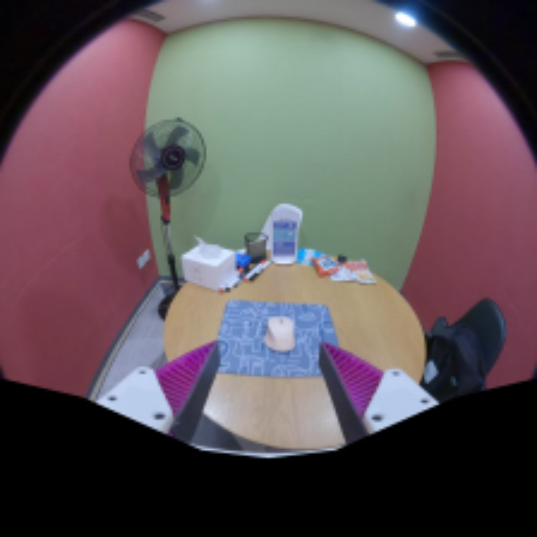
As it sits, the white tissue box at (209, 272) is 9 centimetres tall.
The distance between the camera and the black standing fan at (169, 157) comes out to 86 centimetres.
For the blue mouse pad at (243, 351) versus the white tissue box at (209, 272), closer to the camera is the blue mouse pad.
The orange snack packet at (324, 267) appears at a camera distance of 77 centimetres.
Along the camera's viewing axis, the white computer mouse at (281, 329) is 47 centimetres out.
